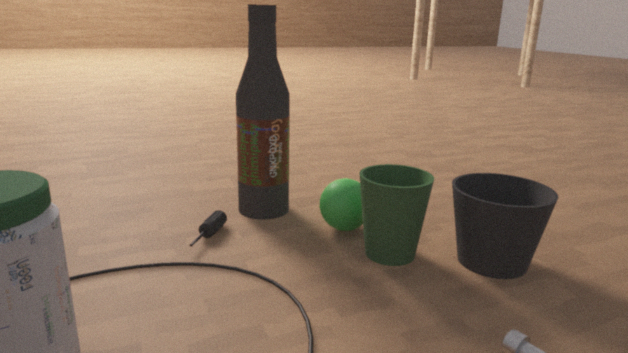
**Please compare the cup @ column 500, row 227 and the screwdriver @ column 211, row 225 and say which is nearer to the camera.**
The cup is nearer.

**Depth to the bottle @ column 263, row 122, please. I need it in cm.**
About 51.7cm from the camera.

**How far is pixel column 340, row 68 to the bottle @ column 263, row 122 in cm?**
Somewhere around 162.1cm.

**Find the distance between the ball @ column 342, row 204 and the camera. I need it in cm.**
I'd estimate 49.8cm.

